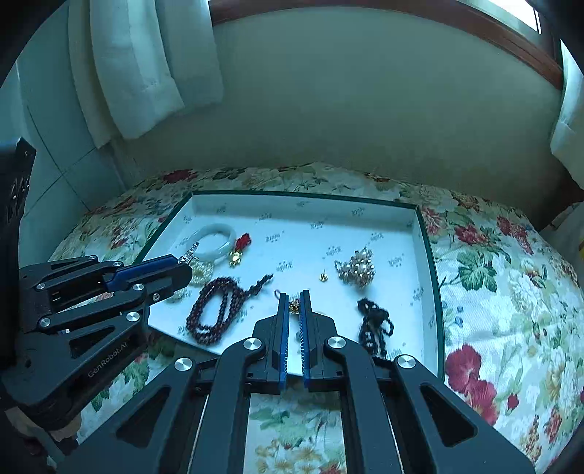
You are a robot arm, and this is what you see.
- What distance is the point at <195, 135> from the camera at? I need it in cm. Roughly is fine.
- 48 cm
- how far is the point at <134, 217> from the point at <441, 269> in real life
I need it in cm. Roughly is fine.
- 52 cm
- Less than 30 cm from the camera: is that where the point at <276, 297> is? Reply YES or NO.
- YES
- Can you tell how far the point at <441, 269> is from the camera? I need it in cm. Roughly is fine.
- 22 cm
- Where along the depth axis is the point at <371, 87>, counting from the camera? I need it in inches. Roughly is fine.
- 13 in
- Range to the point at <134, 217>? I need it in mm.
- 358 mm
